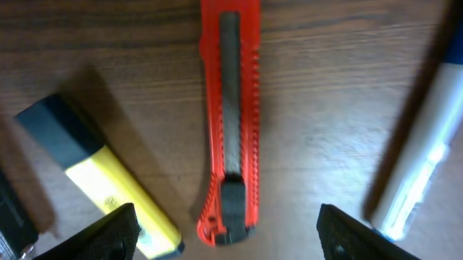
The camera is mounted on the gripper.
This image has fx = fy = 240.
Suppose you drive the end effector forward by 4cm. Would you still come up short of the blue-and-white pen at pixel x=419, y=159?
no
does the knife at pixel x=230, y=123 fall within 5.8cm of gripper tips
yes
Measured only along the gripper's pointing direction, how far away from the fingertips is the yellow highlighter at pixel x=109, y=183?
about 2.8cm
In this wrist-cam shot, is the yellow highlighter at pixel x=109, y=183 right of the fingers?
no
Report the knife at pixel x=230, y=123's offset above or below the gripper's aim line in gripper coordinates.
2.6cm up
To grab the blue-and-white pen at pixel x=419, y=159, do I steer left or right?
right
